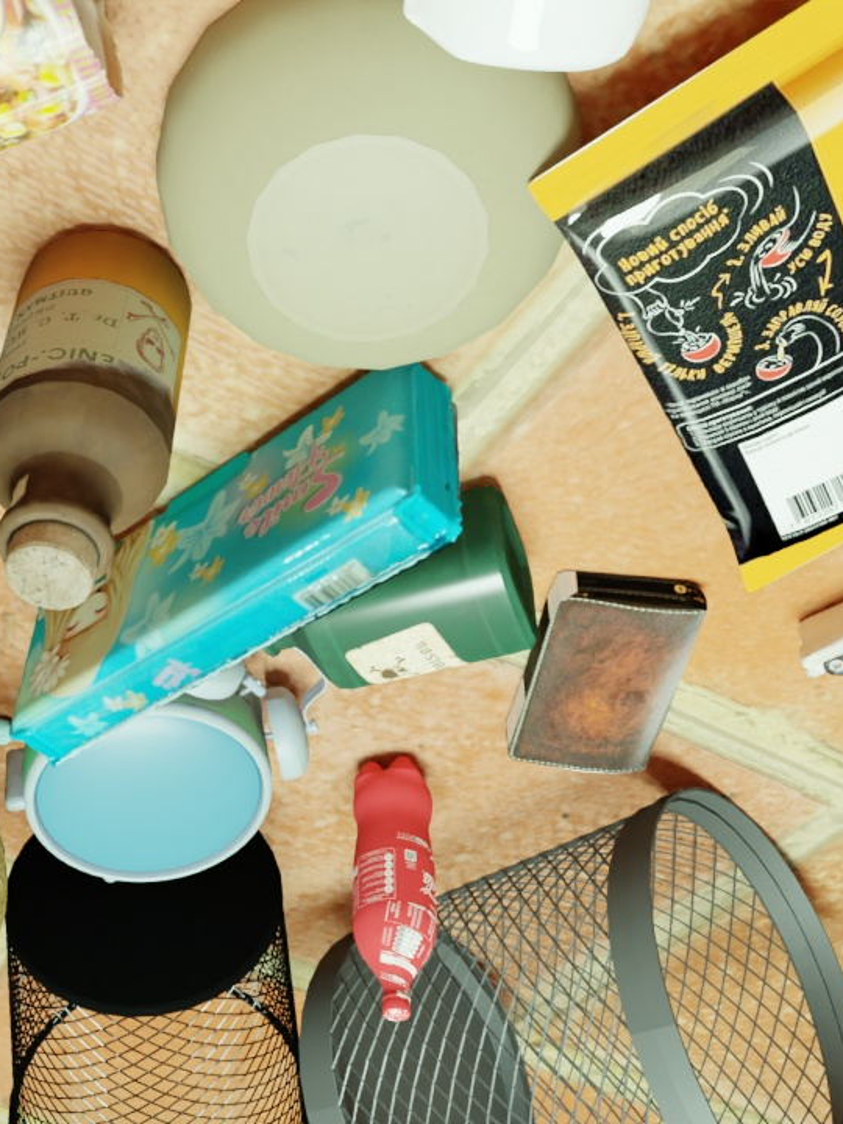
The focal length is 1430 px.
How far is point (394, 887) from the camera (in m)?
0.700
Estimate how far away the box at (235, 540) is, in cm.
60.3
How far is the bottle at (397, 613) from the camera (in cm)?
63.2
